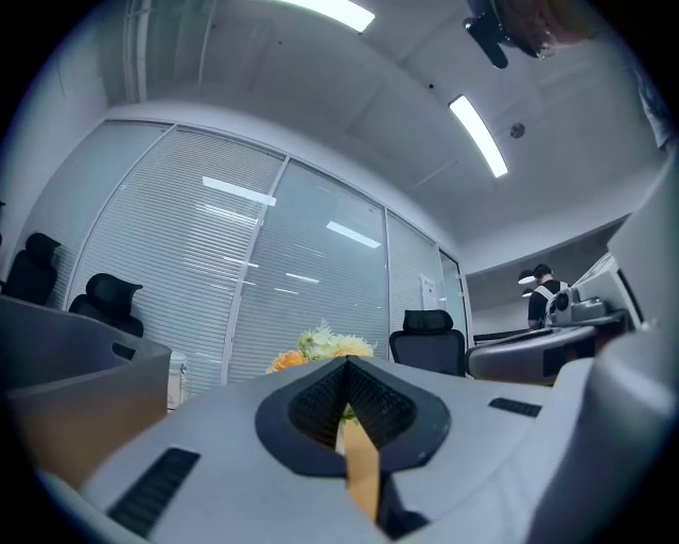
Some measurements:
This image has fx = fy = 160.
Question: What's the distance to the spot at (408, 207) from the camera position? (Unit: m)
Answer: I'd estimate 1.92 metres.

Question: What's the spatial distance between the spot at (408, 207) and the spot at (241, 156)? (Unit: m)
Answer: My estimate is 1.91 metres.

Question: Please report the distance between the lens and the spot at (405, 262). (Unit: m)
Answer: It's about 1.53 metres away.

Question: Please tell me the depth of the spot at (380, 275) as seen from the camera. (Unit: m)
Answer: The spot at (380, 275) sits about 1.29 metres away.

Question: Estimate depth: the spot at (247, 291). (Unit: m)
Answer: About 0.76 metres.

Question: Measure the straight-line distance from the spot at (288, 250) to the spot at (247, 291). (Unit: m)
Answer: roughly 0.34 metres

